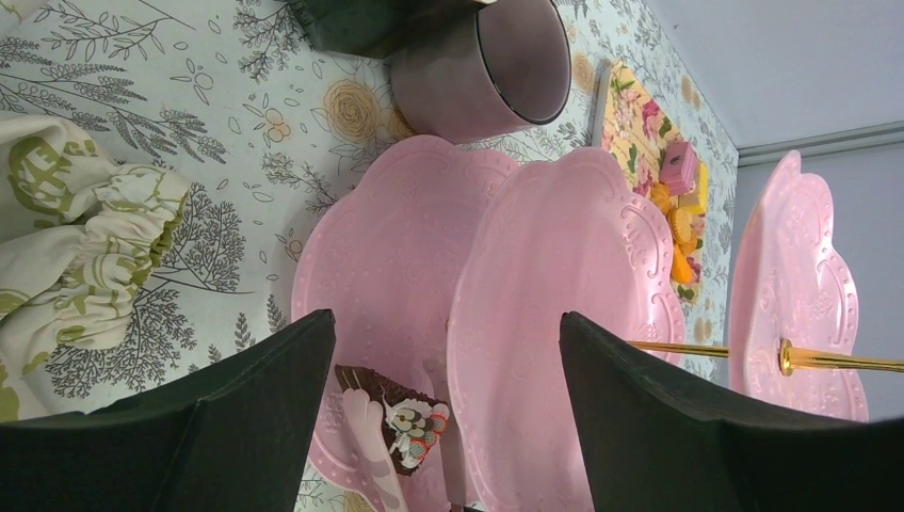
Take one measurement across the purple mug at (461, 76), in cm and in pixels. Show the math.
Real span ≈ 11.6 cm
Edges: (393, 93), (569, 51)
Apparent span = √((569 - 393)² + (93 - 51)²) = 181 px
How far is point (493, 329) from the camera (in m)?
0.20
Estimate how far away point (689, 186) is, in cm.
57.3
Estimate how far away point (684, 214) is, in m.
0.60
